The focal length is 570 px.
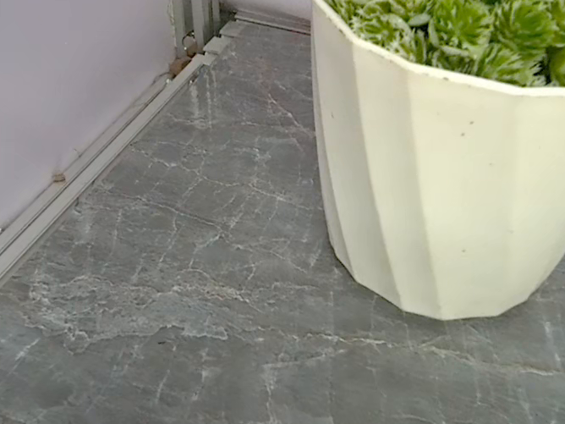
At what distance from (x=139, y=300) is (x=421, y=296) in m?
0.13

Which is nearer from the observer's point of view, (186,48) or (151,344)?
(151,344)

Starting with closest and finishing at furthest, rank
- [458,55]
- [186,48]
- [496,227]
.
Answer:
[458,55] < [496,227] < [186,48]

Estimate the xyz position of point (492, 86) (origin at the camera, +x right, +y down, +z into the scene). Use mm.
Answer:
(59, -33, 163)

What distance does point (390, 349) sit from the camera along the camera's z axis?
0.25 m

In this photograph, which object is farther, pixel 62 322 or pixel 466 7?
pixel 62 322

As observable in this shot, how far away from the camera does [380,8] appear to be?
18.2 centimetres

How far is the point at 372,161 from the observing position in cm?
20.4

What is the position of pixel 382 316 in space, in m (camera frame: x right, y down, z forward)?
(0.045, 0.044, 0.258)

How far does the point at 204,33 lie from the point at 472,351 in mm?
332

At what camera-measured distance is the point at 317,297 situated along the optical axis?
0.27 m

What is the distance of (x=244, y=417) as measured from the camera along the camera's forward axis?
0.22 m

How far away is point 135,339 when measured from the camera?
0.810 feet

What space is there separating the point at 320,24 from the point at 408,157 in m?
0.05

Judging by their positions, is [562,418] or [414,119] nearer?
[414,119]

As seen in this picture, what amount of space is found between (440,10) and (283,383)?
14.4 cm

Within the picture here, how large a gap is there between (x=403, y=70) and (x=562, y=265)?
164 mm

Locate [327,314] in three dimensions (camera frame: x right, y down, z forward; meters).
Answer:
(0.020, 0.044, 0.258)

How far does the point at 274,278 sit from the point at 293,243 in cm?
2.4

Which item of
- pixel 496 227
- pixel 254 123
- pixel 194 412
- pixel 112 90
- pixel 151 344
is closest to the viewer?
pixel 496 227

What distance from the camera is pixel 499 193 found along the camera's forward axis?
188 mm

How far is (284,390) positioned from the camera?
23.2cm

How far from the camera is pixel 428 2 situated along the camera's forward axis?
175 millimetres
